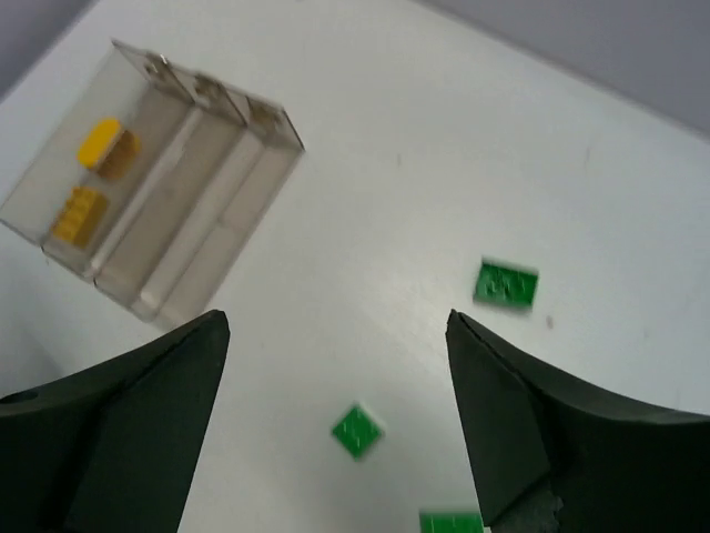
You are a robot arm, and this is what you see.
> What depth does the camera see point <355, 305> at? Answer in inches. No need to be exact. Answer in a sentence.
The depth of point <355, 305> is 16 inches.
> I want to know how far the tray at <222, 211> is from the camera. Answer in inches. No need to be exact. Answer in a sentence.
The tray at <222, 211> lies at roughly 18 inches from the camera.
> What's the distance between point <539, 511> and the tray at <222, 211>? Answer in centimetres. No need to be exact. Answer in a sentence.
The 3D distance between point <539, 511> and the tray at <222, 211> comes to 43 centimetres.
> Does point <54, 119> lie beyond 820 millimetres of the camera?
No.
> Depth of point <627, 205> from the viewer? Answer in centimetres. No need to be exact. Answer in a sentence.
Point <627, 205> has a depth from the camera of 38 centimetres.
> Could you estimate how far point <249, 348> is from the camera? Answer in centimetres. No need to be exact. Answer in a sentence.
Relative to the camera, point <249, 348> sits at a depth of 41 centimetres.
